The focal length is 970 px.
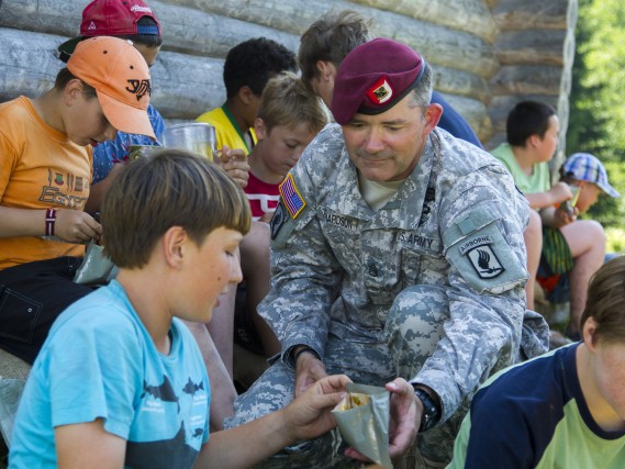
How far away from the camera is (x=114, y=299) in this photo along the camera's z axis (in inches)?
82.7

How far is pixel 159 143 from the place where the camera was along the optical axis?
149 inches

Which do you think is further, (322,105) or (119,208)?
(322,105)

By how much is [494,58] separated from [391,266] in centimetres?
545

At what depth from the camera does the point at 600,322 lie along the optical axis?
241cm

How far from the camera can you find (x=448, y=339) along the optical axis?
291 cm

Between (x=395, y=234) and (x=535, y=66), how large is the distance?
5.51m

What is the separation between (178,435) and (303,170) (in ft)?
4.92

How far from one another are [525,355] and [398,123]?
0.92 m

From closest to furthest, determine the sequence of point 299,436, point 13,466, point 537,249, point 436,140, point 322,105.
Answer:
point 13,466 → point 299,436 → point 436,140 → point 322,105 → point 537,249

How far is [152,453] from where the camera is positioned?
2140 mm

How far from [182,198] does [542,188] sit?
16.7ft

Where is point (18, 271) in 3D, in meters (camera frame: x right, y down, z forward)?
(-1.03, 0.13, 3.39)

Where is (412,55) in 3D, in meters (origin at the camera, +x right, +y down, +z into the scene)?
(0.33, -0.59, 3.19)

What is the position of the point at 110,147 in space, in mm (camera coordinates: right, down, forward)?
(-849, -365, 4059)

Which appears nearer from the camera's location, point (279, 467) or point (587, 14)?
point (279, 467)

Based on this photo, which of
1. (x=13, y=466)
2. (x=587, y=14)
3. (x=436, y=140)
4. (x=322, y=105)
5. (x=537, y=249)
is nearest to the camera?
(x=13, y=466)

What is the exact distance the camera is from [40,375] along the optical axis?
2012 mm

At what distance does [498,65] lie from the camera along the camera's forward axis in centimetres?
843

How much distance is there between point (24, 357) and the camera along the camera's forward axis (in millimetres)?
3316

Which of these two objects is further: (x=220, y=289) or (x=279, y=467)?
(x=279, y=467)

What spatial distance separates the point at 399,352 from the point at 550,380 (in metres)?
0.72

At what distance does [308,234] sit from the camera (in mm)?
3479
